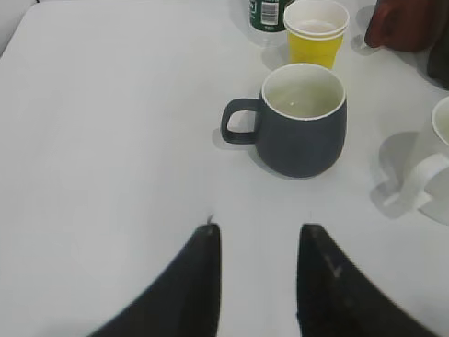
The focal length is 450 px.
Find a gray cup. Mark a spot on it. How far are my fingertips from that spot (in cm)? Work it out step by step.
Where the fingertips would meet: pixel (257, 270), depth ~ 12.0 cm
Gray cup: pixel (303, 120), depth ~ 38.5 cm
Forward = object depth - fingertip depth = 38.5 - 12.0 = 26.5 cm
Right of the fingertips ~ 4.5 cm
Down from the fingertips ~ -5.0 cm
Total distance = sqrt(forward**2 + right**2 + down**2) = sqrt(26.5**2 + 4.5**2 + (-5.0)**2) = 27.3 cm
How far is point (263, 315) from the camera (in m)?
0.347
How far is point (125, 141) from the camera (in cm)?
47.4
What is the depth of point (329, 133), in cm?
40.3
